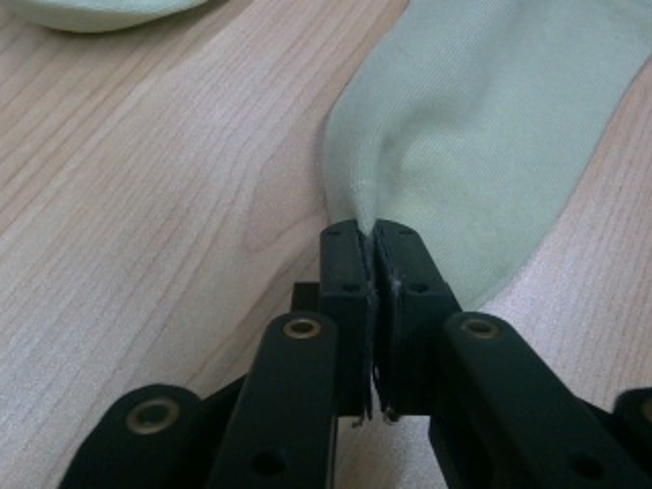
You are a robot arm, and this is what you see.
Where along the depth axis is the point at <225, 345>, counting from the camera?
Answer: 10.6 centimeters or so.
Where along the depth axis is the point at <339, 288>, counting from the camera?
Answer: 7.7 centimeters or so.
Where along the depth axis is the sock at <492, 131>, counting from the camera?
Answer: 11.4 centimeters or so.
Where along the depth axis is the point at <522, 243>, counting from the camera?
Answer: 11.4 centimeters or so.
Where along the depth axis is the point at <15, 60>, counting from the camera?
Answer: 12.7 centimeters or so.
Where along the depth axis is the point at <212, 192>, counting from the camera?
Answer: 11.8 centimeters or so.
